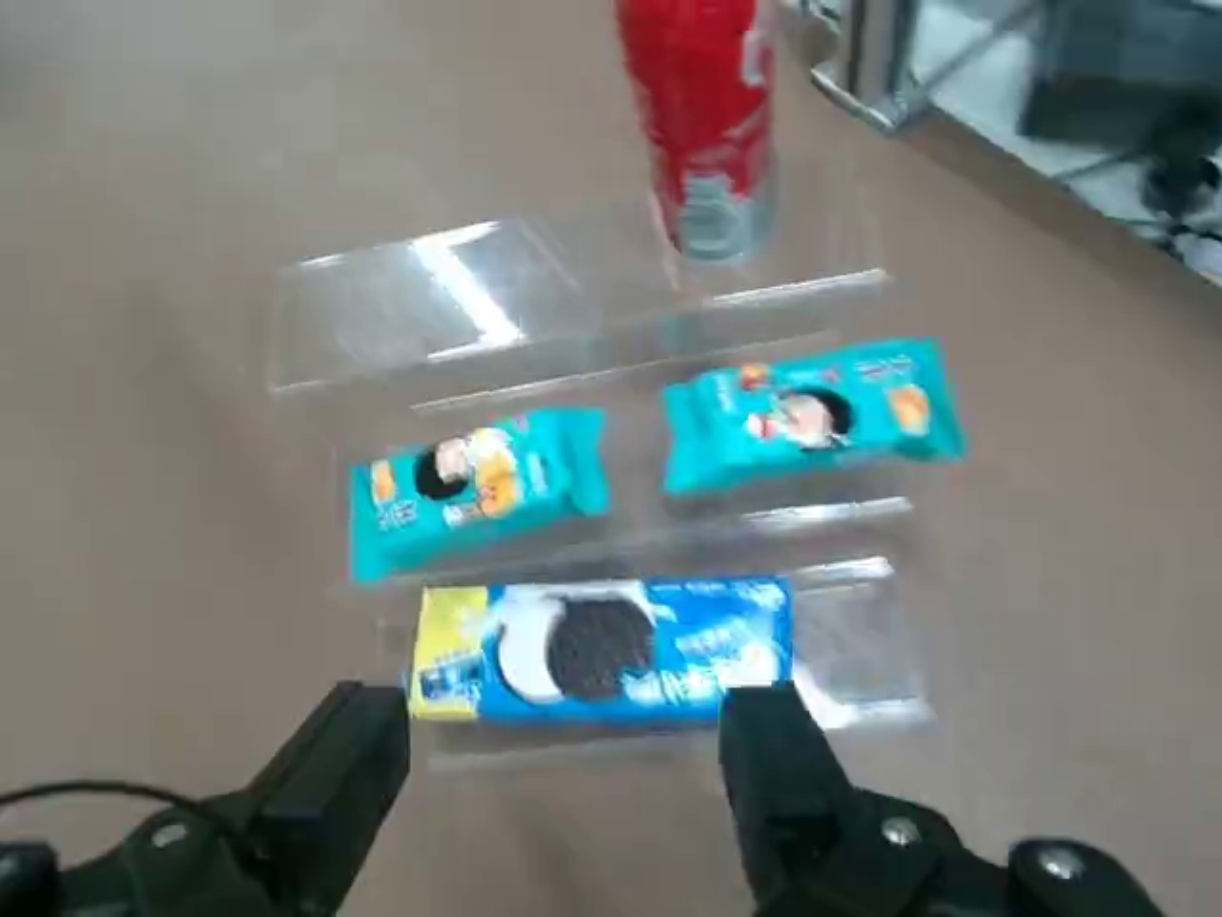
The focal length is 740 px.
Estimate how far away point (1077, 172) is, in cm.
48.2
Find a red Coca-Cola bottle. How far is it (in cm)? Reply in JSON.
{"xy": [697, 56], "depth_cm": 23.5}
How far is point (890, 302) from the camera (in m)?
0.470
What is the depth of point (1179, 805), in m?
0.339
